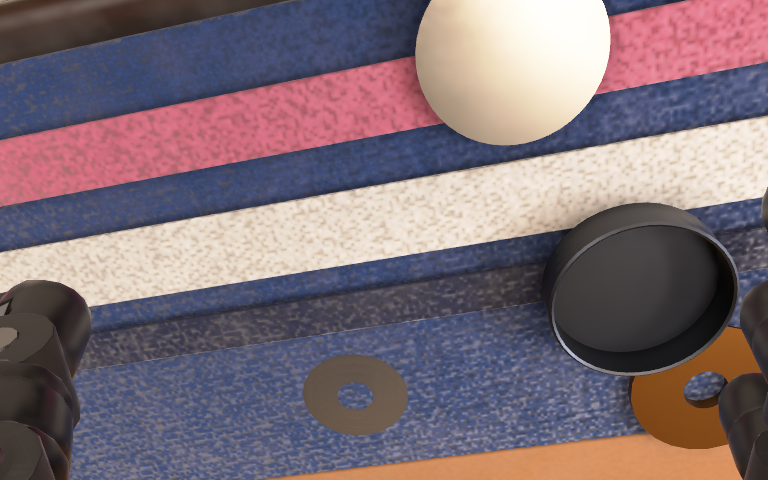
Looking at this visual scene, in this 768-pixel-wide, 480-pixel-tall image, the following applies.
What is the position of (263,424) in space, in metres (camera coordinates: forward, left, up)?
(0.487, 0.090, -0.138)

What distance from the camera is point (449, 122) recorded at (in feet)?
1.17

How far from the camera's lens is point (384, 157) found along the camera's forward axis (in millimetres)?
383

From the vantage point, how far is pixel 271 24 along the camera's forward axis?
350mm

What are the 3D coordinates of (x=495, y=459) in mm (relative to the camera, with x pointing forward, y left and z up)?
(492, -84, -165)

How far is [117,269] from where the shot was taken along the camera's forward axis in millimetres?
421

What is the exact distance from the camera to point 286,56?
0.36 m

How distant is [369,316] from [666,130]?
212 mm

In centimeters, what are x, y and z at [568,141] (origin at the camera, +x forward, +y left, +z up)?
(37.4, -10.6, 5.6)

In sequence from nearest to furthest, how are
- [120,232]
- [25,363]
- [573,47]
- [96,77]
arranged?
[25,363] → [573,47] → [96,77] → [120,232]

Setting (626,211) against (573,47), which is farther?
(626,211)

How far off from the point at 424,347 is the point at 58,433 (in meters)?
0.36

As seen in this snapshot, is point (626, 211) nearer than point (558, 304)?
Yes

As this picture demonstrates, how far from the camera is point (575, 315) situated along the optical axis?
1.375 feet

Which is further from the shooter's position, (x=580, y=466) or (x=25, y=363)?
(x=580, y=466)

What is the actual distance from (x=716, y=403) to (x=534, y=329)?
0.14m

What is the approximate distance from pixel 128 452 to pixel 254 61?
32.7 centimetres

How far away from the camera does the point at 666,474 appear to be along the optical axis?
49.2 cm

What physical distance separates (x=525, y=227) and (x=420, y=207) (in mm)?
65

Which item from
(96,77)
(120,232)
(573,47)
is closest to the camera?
(573,47)

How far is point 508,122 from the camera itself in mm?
357

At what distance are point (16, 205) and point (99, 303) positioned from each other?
0.08 m

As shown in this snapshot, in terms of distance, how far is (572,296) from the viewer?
16.24 inches
